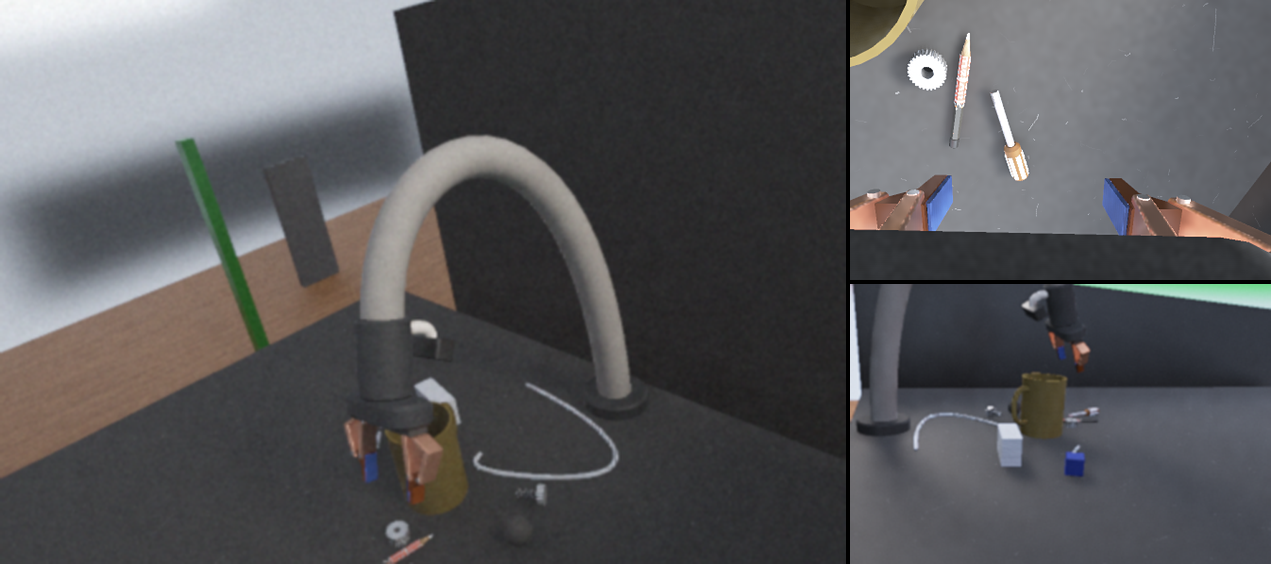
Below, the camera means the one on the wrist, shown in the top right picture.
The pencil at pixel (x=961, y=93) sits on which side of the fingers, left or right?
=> left
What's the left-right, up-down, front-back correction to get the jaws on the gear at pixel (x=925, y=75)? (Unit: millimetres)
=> left: 78mm, up: 53mm, forward: 88mm
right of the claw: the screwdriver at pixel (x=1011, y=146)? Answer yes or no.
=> no
